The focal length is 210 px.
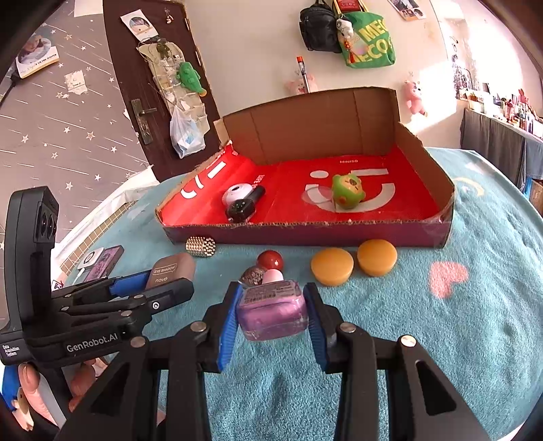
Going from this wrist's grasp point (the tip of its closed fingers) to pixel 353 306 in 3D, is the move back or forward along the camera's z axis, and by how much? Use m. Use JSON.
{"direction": "forward", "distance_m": 0.027}

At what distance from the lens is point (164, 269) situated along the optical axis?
167mm

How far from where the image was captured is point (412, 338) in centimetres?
6.2

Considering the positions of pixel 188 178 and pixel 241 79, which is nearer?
pixel 188 178

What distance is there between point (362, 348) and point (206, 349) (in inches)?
2.25

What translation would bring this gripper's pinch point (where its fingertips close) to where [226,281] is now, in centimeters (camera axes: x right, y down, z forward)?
(-5.0, 1.2, 8.7)

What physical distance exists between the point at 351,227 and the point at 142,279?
20.4 centimetres

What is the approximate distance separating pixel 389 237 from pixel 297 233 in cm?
9.0

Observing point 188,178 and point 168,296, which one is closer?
point 168,296

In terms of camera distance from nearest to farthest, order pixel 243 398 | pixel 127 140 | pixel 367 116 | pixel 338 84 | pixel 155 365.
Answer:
pixel 155 365 → pixel 243 398 → pixel 367 116 → pixel 127 140 → pixel 338 84

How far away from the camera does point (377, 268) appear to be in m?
0.16

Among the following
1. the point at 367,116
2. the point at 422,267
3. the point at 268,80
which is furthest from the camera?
the point at 268,80

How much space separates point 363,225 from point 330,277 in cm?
5.4

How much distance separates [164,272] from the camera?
0.541 ft

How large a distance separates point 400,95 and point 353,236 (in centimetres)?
139.7

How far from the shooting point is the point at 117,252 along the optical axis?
0.33 metres

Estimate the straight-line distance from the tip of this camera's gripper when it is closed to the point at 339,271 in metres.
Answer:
0.07

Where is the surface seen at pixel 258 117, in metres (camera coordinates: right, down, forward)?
(-0.028, -0.245, 0.381)

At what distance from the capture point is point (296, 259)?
21.4 cm

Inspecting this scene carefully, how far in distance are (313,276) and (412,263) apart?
0.10 m

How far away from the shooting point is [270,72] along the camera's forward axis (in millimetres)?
1084

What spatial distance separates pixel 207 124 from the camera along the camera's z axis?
123.5 centimetres

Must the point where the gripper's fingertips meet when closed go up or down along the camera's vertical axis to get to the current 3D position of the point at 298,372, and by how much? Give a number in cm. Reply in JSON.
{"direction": "down", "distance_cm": 6.2}

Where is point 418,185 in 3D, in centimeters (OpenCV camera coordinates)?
(18.8, -6.5, 21.3)

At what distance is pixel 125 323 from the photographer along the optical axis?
8.2cm

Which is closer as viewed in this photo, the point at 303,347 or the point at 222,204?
the point at 303,347

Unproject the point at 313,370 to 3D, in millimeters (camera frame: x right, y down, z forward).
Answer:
(29, 96, 123)
